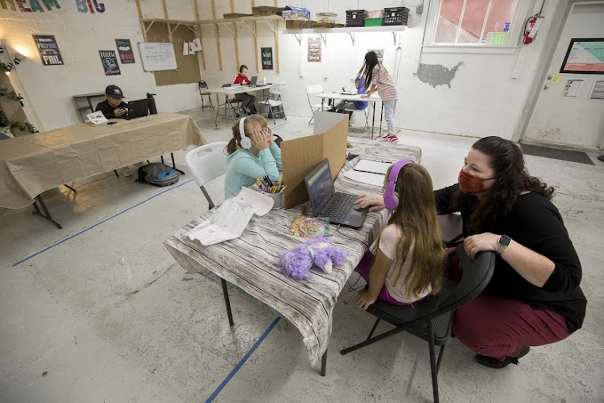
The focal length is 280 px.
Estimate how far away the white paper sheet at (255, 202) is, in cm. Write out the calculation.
Endpoints: (241, 188), (270, 210)
Real span: about 18.8 cm
Span in pixels = sqrt((270 - 241)^2 + (210 - 188)^2) = 36 px
Distance = focal length * real span / span in pixels = 280 * 18.8 / 36 = 146.2 cm
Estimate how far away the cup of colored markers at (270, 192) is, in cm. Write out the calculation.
Endpoints: (281, 179), (281, 208)
Real span: about 15.7 cm
Span in pixels = 208 - 179 = 29 px
Distance = focal length * real span / span in pixels = 280 * 15.7 / 29 = 151.6 cm
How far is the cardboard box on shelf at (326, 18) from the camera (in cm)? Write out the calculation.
Endpoints: (315, 15), (337, 16)
Real span: about 42.5 cm
Span in pixels = sqrt((337 - 315)^2 + (16 - 15)^2) = 22 px
Distance = focal length * real span / span in pixels = 280 * 42.5 / 22 = 540.9 cm
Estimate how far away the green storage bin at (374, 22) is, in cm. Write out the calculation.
Endpoints: (364, 22), (382, 21)
Real span: about 33.2 cm
Span in pixels = sqrt((382 - 364)^2 + (22 - 21)^2) = 18 px
Distance = focal length * real span / span in pixels = 280 * 33.2 / 18 = 516.4 cm
